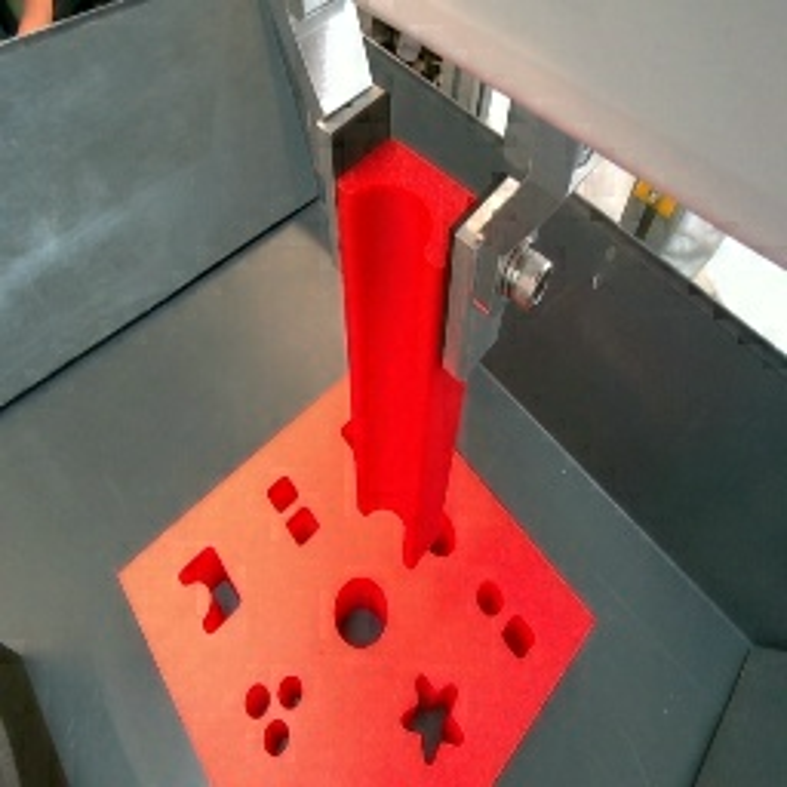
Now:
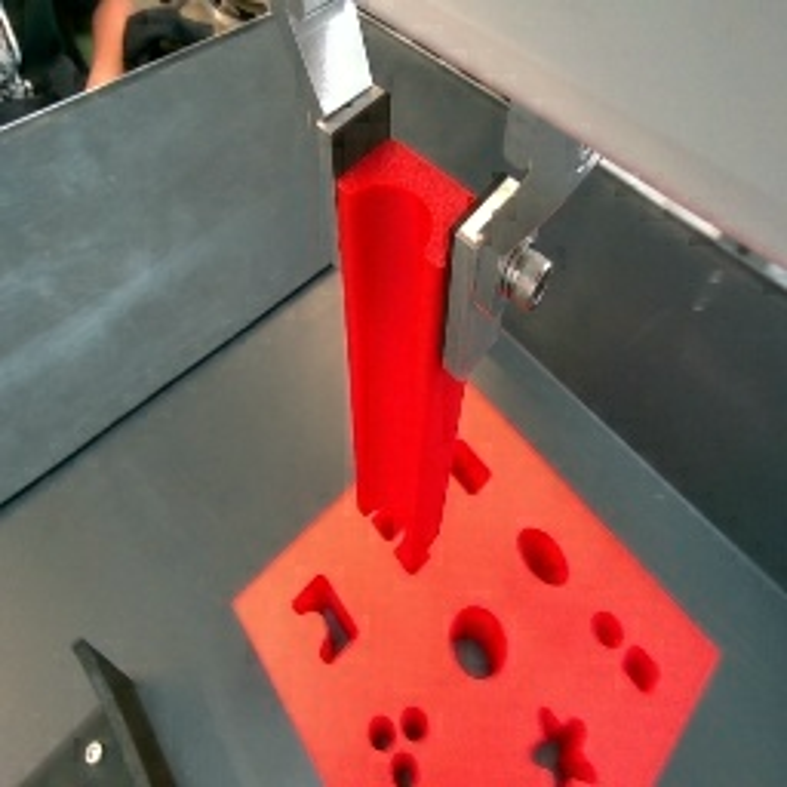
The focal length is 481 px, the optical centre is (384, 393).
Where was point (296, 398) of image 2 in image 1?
[210, 372]
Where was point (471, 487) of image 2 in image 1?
hidden
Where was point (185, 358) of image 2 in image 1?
[97, 330]
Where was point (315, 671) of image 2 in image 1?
[196, 642]
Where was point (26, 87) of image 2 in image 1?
out of view
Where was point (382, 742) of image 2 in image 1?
[257, 710]
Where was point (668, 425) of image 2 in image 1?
[572, 402]
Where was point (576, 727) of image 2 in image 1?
[451, 692]
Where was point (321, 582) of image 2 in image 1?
[210, 554]
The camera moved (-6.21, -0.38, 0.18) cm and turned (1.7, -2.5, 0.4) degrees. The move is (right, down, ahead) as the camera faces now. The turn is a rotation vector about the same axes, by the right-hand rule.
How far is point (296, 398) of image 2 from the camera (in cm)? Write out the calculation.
In image 1: (210, 372)
Lens distortion: small
Without the rotation = (210, 372) rotated by (-1.7, 2.5, -0.4) degrees = (233, 388)
Shift in x = 233 − 296 = -63 px
Pixels from centre = 233 − 384 = -151 px
Depth = (focal length × move right − pixels from centre × move ahead) ÷ shift = (481 × (-6.21) − (-151) × 0.18) ÷ (-63) = (-2987.01 − (-27.18)) ÷ (-63) = -2959.83 ÷ (-63) = 47.0 cm
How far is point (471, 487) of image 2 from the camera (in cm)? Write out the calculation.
In image 1: hidden, so can't triangulate
Depth by eye ≈ 39.7 cm
